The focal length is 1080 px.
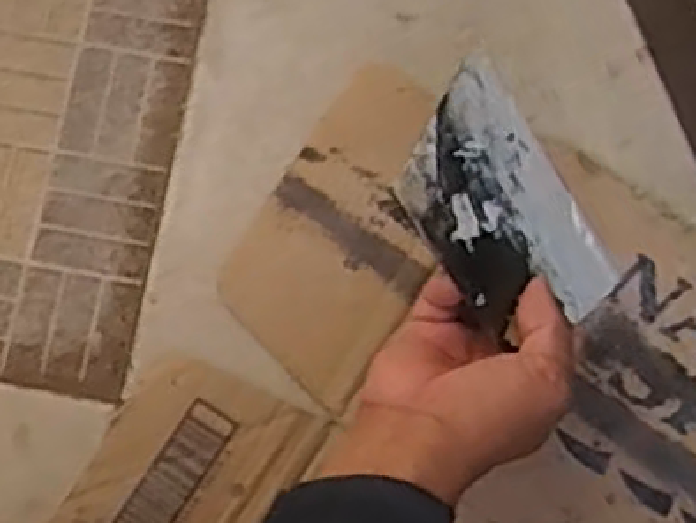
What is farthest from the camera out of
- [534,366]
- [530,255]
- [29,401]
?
[29,401]

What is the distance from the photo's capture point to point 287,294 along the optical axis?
0.597 m

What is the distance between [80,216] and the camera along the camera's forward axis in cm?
61.1

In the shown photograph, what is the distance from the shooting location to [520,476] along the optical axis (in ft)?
1.905

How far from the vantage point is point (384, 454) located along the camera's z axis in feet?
1.489

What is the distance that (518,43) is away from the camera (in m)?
0.642

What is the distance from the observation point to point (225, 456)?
57.5 cm

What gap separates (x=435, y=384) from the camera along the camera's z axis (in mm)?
478

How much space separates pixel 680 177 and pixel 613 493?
0.606 ft

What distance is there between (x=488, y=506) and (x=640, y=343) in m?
0.125

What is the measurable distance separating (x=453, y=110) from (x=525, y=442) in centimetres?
15.6

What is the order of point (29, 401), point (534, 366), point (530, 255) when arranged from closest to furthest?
point (534, 366) → point (530, 255) → point (29, 401)

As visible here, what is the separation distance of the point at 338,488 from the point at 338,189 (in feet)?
0.680

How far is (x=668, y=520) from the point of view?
1.901ft

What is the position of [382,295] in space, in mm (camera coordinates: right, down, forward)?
(19, 19, 598)

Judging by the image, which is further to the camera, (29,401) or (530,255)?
(29,401)

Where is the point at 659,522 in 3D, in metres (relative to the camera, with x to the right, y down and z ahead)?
(0.167, 0.139, 0.578)

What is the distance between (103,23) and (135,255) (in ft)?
0.473

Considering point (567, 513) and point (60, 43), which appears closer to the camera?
point (567, 513)

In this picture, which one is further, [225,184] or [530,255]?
[225,184]

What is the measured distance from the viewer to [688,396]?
1.953ft

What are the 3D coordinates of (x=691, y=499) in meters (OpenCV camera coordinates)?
(0.185, 0.128, 0.582)

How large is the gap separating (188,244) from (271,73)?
4.44 inches
